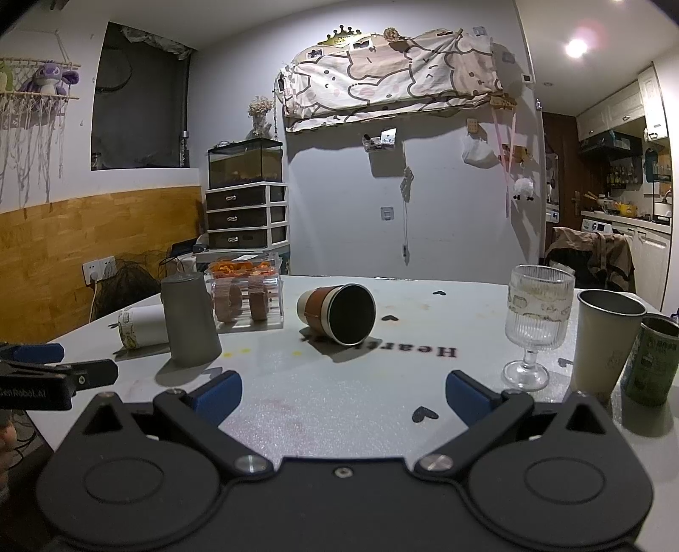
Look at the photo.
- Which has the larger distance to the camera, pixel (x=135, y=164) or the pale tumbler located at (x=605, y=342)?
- Pixel (x=135, y=164)
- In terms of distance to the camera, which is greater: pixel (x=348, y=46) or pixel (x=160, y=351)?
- Pixel (x=348, y=46)
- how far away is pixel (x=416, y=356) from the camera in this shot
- 15.1 inches
